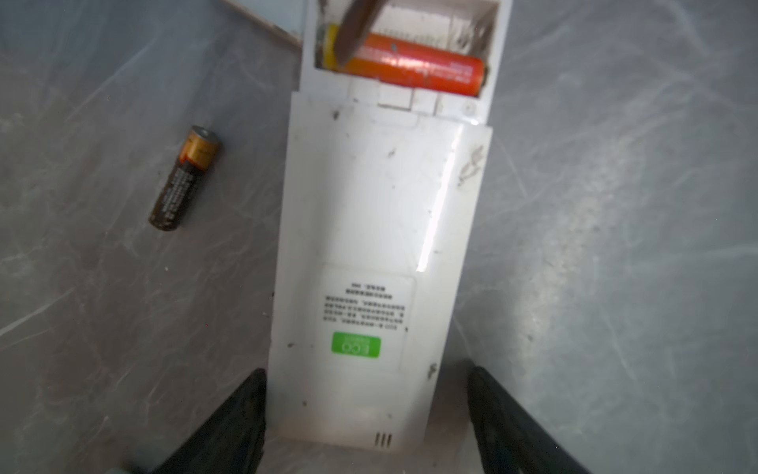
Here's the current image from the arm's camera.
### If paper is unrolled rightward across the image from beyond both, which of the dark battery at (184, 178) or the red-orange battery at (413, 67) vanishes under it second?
the red-orange battery

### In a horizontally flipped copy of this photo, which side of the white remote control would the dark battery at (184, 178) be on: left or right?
right

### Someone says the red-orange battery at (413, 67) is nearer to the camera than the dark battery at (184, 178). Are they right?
yes

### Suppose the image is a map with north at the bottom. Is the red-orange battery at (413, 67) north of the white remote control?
no

